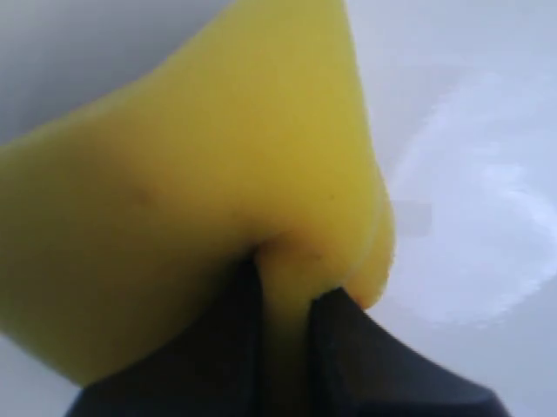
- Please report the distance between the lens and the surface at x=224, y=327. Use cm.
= 7.8
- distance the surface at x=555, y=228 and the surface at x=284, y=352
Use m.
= 0.116
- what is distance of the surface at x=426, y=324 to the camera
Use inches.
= 6.5
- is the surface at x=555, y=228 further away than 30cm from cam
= No.
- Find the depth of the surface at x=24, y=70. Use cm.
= 14.5
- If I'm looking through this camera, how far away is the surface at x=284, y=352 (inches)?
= 3.4
